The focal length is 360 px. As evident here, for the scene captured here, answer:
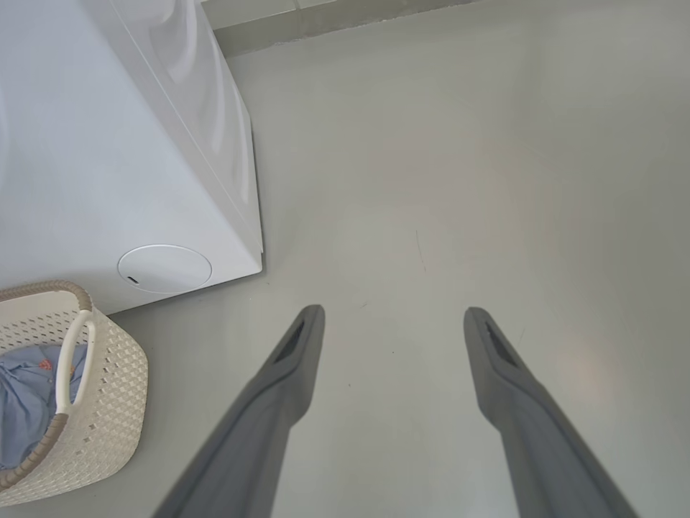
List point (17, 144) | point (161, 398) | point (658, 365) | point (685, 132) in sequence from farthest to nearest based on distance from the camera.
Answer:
point (685, 132) → point (161, 398) → point (658, 365) → point (17, 144)

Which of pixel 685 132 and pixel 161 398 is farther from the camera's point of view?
pixel 685 132

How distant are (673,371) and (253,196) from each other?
614 millimetres

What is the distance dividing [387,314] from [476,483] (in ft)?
0.71

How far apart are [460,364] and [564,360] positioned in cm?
12.5

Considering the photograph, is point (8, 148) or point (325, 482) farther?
point (325, 482)

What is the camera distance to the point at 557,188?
0.53 m

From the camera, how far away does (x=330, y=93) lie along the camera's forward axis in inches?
29.99

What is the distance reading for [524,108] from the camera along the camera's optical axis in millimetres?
640

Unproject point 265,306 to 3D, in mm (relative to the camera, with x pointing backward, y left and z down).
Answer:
(-519, 112, 68)

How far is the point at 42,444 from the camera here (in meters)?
0.31

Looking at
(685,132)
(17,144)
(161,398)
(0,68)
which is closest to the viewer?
(0,68)

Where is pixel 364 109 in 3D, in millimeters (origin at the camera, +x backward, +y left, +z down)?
(-713, -39, -302)

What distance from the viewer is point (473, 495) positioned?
0.35 m

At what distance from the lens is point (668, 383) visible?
0.36 metres

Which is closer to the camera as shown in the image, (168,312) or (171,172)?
(171,172)

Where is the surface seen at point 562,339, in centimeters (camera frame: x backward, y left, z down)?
(-41.2, -27.0, 10.0)

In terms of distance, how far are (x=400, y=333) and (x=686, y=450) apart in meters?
0.34

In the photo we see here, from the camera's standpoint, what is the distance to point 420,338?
45.0 cm

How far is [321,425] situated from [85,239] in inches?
13.31

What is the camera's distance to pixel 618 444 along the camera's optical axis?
34.4cm

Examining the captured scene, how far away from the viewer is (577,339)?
0.41 metres

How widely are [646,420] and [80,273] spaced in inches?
26.70
